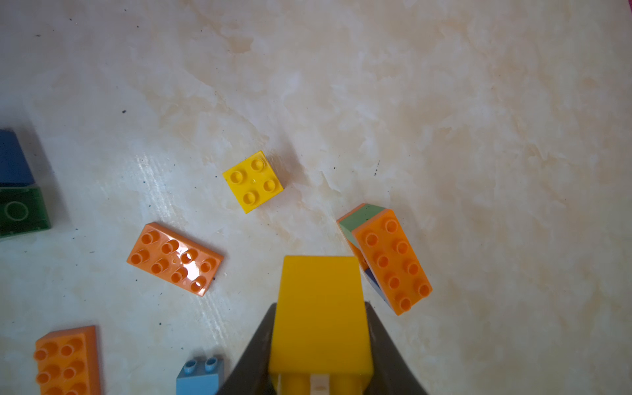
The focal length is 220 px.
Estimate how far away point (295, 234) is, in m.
0.20
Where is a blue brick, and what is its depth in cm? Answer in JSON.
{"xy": [200, 377], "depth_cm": 17.5}
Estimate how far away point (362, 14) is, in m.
0.21
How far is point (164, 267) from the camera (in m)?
0.17
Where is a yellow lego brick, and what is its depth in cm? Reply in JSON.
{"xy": [251, 178], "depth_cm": 15.8}
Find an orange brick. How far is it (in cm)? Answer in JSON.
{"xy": [165, 254], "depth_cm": 17.2}
